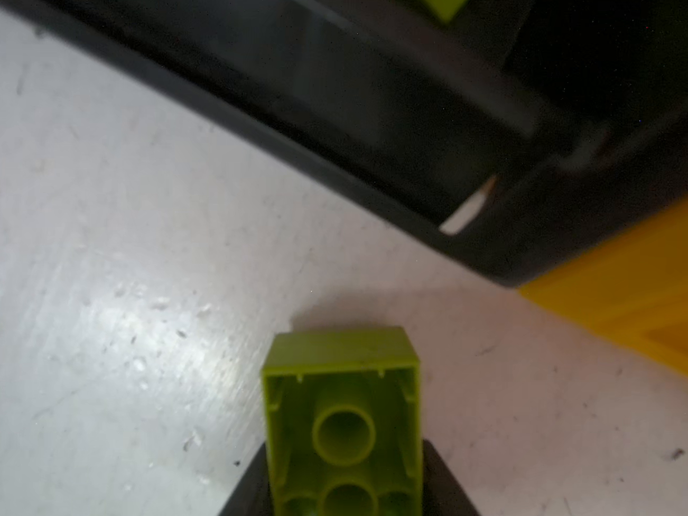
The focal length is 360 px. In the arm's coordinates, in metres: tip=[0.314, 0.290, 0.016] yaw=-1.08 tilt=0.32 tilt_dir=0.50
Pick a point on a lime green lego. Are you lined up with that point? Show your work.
Lime green lego: at (341, 381)
Spot straight below the gripper: (336, 461)
Gap right in the picture ≈ 0.002 m
Gap up in the picture ≈ 0.026 m
Picture right, in the arm's axes = (cos(yaw), sin(yaw)) = (cos(-1.08), sin(-1.08)) = (0.471, -0.882)
Picture up, in the arm's axes = (-sin(yaw), cos(yaw)) = (0.882, 0.471)
Move = gap right × picture right + gap up × picture up = 0.002 × (0.471, -0.882) + 0.026 × (0.882, 0.471) = (0.024, 0.010) m
Target = tip + move = (0.314, 0.290) + (0.024, 0.010) = (0.338, 0.300) m
Length of the move = √(0.024² + 0.010²) = 0.026 m
Lined up (within 0.02 m)? 0.026 ≥ 0.02, so no
